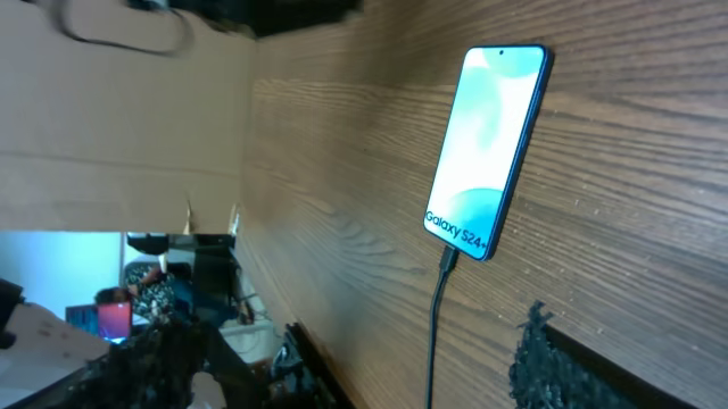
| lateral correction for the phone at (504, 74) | 4.0 inches right |
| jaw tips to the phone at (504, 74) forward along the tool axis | 8.2 inches |
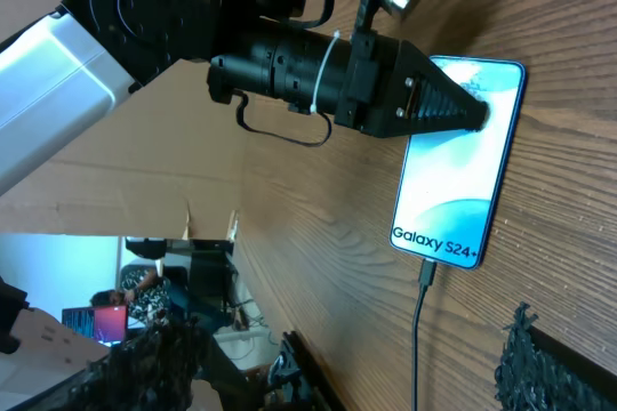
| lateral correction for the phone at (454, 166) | 3.2 inches right |
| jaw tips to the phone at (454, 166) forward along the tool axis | 8.5 inches |
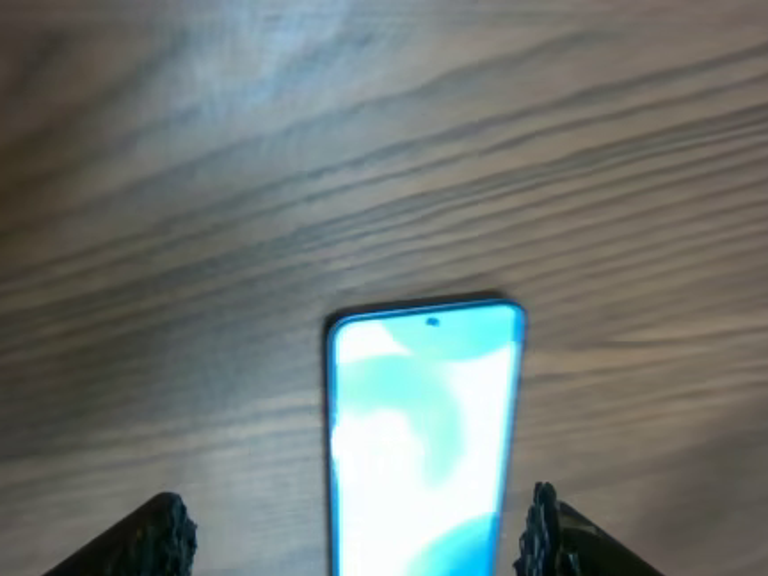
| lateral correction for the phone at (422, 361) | 0.8 inches right |
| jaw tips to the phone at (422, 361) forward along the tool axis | 4.4 inches |
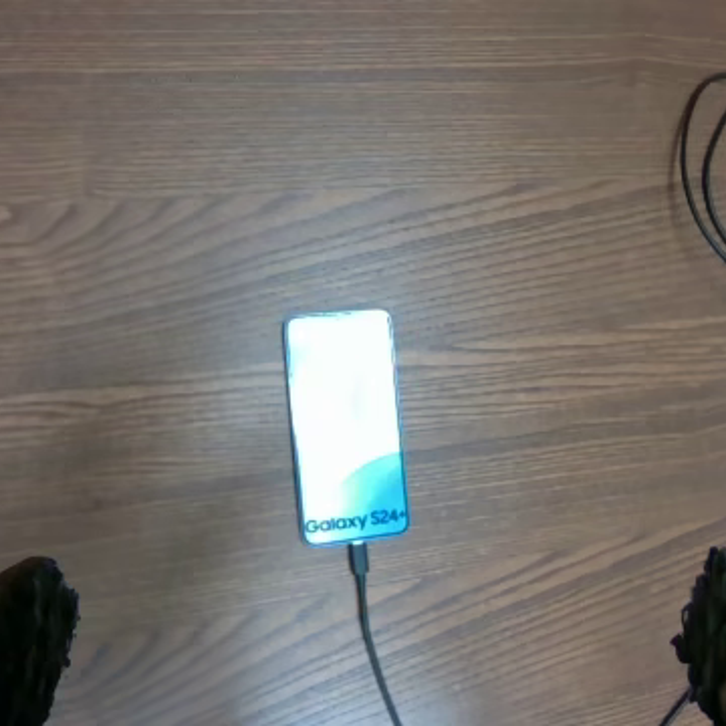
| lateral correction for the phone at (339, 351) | 1.3 inches left |
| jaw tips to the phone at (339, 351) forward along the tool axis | 13.5 inches |
